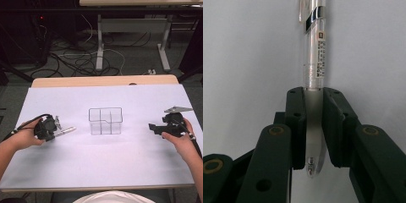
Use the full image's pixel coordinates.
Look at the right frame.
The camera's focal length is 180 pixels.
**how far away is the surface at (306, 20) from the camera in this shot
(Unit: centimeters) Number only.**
8.6

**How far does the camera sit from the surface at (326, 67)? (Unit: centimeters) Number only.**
10.5

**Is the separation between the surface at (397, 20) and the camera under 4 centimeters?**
no

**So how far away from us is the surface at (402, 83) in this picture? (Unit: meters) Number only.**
0.101

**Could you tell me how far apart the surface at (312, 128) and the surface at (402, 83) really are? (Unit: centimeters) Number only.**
5.5

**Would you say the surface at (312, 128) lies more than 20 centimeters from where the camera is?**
no

